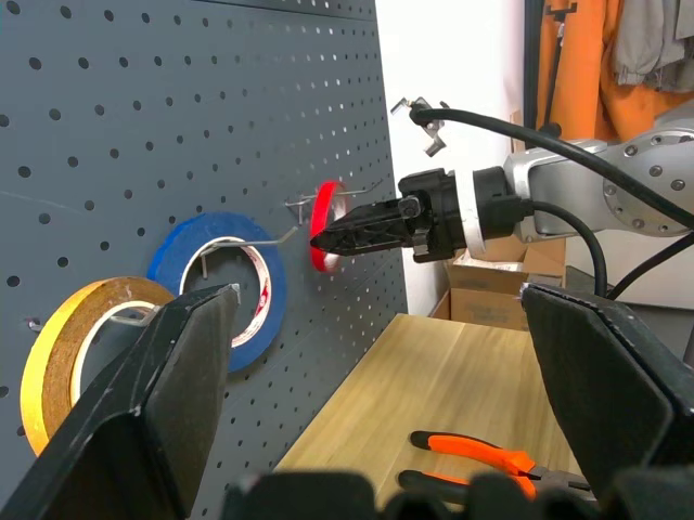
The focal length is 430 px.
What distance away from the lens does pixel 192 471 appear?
0.241 ft

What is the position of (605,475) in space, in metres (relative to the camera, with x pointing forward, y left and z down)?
(0.073, -0.045, 0.037)

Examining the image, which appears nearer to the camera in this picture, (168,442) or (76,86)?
(168,442)

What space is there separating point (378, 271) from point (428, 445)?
0.233 metres

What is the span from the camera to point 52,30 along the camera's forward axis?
0.691ft

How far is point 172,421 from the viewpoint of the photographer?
0.066 m

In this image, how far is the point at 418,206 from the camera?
0.926ft

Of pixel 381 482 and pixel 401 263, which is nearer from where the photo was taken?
pixel 381 482

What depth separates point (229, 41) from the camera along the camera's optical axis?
0.309 metres

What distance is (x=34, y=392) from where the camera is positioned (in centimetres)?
17.6

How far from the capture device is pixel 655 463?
0.063 meters

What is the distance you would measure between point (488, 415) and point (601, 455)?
369 millimetres

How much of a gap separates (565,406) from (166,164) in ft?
0.858

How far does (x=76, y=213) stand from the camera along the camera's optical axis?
0.226m

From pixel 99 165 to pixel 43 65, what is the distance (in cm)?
5.3

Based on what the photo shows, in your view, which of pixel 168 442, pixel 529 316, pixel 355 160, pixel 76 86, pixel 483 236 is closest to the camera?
pixel 168 442

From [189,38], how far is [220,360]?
266mm

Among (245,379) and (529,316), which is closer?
(529,316)

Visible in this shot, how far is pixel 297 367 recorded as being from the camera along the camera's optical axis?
1.352ft

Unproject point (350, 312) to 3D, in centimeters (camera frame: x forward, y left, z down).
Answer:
(49.5, -0.5, 5.8)

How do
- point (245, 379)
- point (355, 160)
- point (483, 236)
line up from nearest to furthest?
point (483, 236) → point (245, 379) → point (355, 160)

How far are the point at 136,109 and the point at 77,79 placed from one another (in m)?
0.035

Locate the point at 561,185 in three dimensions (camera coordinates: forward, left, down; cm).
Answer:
(26.3, -13.4, -4.8)
